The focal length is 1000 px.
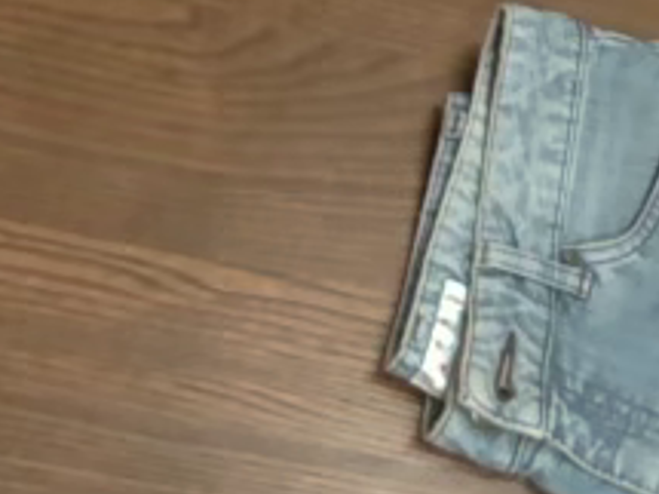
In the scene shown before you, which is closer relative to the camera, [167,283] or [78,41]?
[167,283]

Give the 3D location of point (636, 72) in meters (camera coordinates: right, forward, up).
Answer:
(0.142, 0.451, 0.081)

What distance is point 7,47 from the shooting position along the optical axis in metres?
0.47

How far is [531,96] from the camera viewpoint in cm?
44.6

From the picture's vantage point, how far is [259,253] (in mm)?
449

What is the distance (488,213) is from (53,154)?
0.637ft

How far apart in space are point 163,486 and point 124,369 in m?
0.05

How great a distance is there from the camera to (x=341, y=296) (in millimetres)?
447

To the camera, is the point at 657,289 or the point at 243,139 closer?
the point at 657,289

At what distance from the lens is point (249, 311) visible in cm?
44.0

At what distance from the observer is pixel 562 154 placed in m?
0.44

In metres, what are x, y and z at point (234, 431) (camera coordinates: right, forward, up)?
(-0.039, 0.424, -0.077)

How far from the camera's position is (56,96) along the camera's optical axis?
46.4 centimetres

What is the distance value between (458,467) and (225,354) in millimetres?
112

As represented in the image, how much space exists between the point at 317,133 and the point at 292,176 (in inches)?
0.98

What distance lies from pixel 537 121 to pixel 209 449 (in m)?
0.20

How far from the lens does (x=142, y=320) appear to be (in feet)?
1.43

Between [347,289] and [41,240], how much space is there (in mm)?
134

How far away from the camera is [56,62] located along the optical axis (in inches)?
18.45

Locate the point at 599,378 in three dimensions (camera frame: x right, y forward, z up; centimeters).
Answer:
(11.6, 41.7, -5.6)
